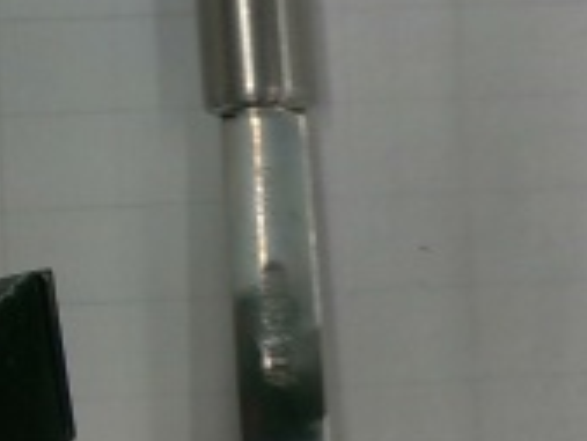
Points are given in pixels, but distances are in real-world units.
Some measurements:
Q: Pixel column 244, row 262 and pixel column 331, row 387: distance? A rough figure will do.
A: 3 cm
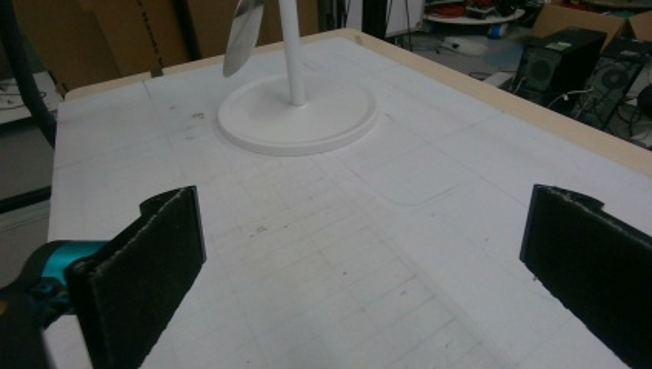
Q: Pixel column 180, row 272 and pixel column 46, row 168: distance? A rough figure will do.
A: 201 cm
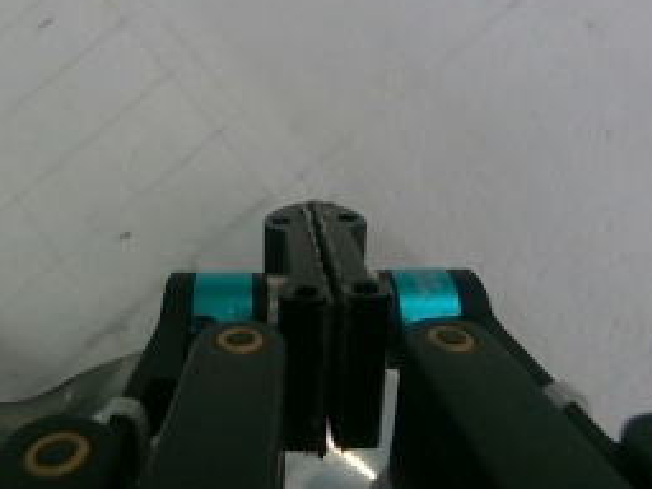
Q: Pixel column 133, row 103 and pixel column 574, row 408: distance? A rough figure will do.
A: 11 cm
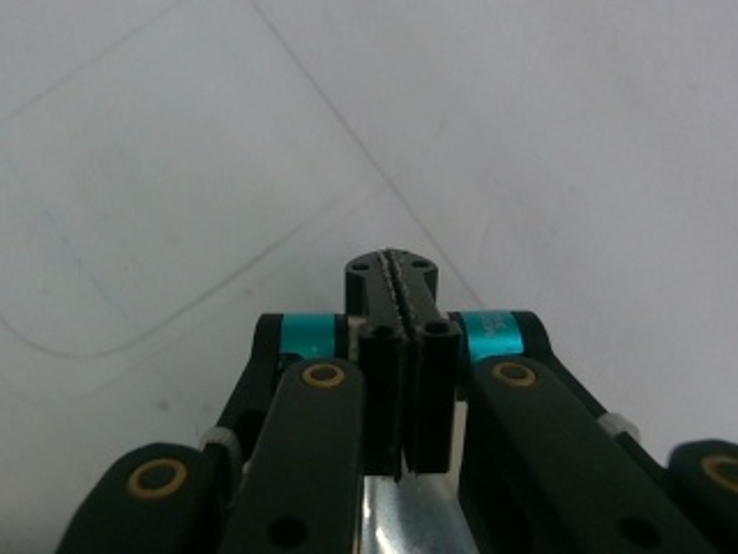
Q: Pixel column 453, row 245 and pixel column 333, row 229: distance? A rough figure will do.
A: 3 cm
